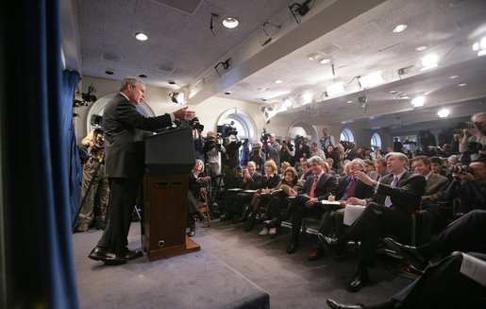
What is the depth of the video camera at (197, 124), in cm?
197.1
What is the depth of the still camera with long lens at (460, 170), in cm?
246.1
